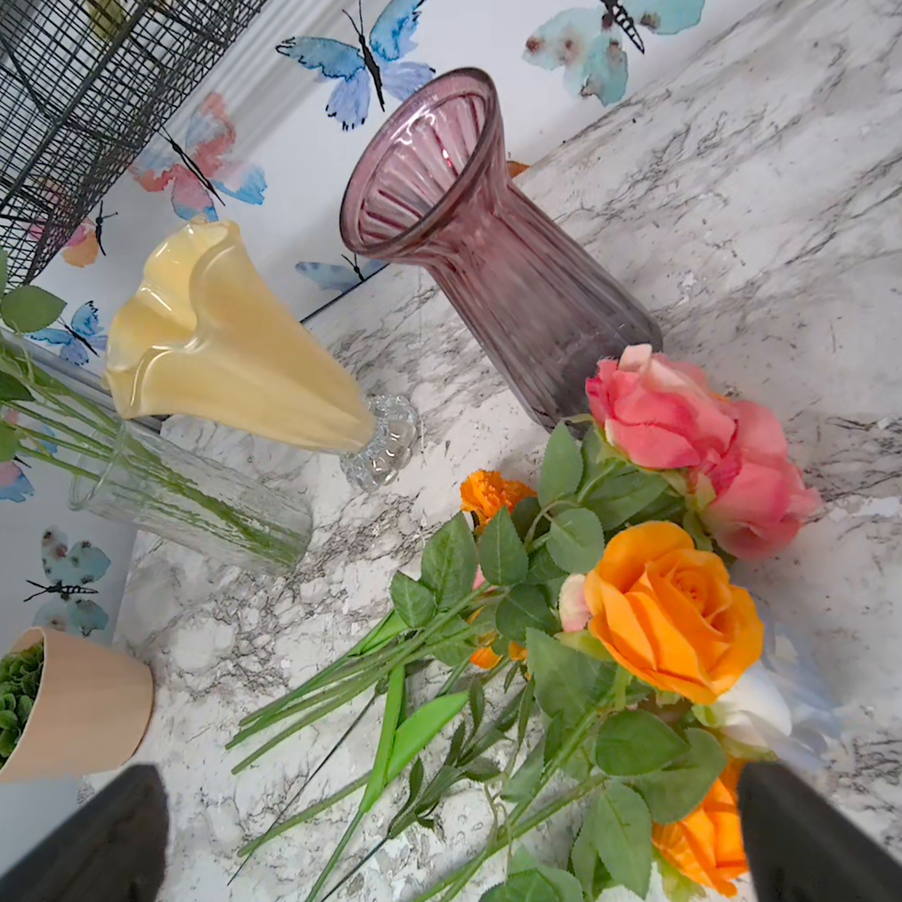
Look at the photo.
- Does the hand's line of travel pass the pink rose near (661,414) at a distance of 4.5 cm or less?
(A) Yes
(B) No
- B
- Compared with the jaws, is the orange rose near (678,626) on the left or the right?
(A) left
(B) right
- B
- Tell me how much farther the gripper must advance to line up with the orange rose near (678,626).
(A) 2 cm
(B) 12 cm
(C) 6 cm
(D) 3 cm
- B
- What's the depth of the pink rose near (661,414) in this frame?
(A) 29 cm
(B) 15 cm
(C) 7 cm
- A
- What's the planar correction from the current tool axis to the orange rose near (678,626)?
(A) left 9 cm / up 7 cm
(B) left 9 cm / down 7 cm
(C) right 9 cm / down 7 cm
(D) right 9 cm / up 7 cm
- C
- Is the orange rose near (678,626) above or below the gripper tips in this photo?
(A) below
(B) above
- B
